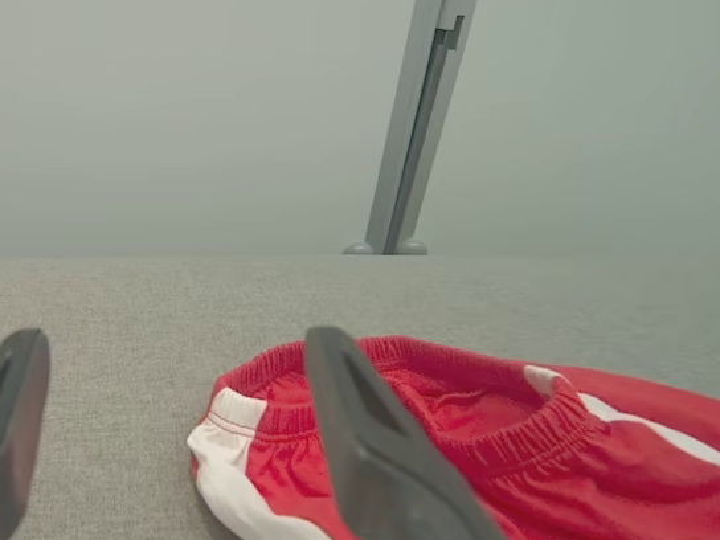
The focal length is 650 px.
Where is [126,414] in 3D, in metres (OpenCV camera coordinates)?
(-0.107, 0.068, 0.288)

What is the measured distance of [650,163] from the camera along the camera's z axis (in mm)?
916

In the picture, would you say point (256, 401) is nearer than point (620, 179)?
Yes

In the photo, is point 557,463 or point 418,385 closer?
point 557,463

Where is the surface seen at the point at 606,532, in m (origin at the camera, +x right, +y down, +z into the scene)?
(0.082, 0.090, 0.243)

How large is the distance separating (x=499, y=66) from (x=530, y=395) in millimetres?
572

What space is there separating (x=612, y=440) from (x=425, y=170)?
0.601 m

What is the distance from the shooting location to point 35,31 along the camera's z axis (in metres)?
0.600

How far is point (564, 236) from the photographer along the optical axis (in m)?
0.939

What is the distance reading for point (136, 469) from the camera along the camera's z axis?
261 millimetres

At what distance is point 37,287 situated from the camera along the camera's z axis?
385mm

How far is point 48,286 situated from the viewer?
1.281 ft

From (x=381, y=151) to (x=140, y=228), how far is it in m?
0.293

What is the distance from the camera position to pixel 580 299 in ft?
1.607

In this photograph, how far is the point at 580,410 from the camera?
26.1 cm

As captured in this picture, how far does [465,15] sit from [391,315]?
45.7 cm

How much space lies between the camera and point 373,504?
0.263 ft

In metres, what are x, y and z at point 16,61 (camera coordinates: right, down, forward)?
(-0.341, -0.215, 0.605)

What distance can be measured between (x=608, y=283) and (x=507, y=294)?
9.2 centimetres

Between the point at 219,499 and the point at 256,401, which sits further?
the point at 256,401

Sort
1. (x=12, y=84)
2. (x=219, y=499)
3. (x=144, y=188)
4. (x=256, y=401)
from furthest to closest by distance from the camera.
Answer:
(x=144, y=188) → (x=12, y=84) → (x=256, y=401) → (x=219, y=499)

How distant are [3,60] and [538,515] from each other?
2.040 feet

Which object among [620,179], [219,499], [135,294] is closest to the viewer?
[219,499]
